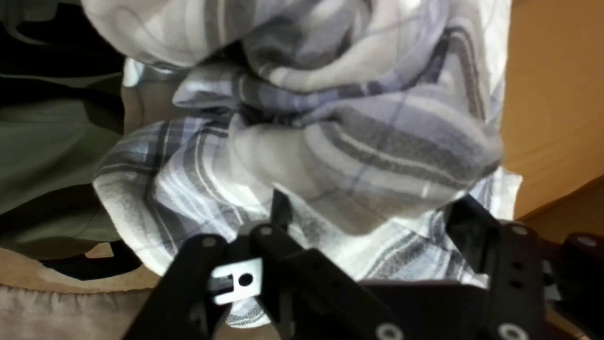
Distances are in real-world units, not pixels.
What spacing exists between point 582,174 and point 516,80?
0.327 meters

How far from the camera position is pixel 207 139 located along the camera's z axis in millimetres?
179

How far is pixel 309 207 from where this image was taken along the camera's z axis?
0.144m

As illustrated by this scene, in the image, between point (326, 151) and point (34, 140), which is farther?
point (34, 140)

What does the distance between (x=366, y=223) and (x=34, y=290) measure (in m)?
0.394

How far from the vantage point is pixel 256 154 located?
0.493 ft

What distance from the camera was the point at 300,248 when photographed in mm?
105

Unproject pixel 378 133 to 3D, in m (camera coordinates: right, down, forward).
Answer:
(0.028, -0.014, 0.131)

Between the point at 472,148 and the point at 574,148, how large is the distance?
72.3cm

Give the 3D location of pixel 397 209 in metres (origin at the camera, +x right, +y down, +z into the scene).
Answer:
(0.036, 0.015, 0.133)

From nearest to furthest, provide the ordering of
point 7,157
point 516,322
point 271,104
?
1. point 516,322
2. point 271,104
3. point 7,157

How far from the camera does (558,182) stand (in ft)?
2.346

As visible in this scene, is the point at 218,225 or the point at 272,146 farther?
the point at 218,225

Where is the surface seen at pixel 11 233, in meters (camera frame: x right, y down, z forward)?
(-0.274, 0.059, 0.326)

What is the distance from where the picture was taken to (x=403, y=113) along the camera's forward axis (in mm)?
130

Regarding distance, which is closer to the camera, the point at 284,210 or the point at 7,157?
the point at 284,210

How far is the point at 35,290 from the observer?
0.362 metres

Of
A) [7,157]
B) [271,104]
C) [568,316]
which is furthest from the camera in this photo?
[7,157]

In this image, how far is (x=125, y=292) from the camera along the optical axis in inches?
15.56

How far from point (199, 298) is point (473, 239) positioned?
100mm

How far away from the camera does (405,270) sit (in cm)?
16.5

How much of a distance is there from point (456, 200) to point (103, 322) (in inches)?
14.86

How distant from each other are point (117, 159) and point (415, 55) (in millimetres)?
170
